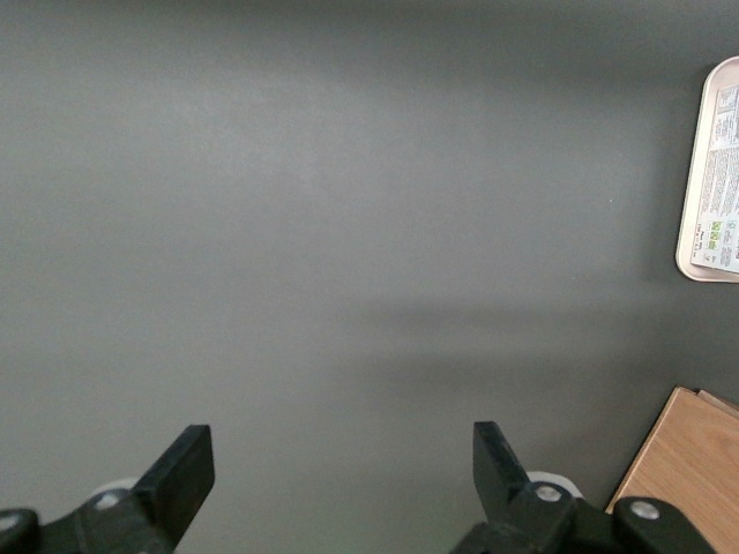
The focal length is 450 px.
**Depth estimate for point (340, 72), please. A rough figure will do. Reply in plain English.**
Maybe 0.52 m.

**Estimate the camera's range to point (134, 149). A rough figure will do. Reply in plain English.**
It's roughly 0.54 m from the lens.

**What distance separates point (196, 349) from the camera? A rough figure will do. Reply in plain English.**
Depth: 0.59 m.

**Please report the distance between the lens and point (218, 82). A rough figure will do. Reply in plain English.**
Somewhere near 0.53 m.

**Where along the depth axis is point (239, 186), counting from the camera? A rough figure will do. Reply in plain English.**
Point (239, 186) sits about 0.55 m away.

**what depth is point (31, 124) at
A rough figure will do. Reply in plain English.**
0.53 m or so.

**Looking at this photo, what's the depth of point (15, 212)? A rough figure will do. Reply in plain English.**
Close to 0.55 m.

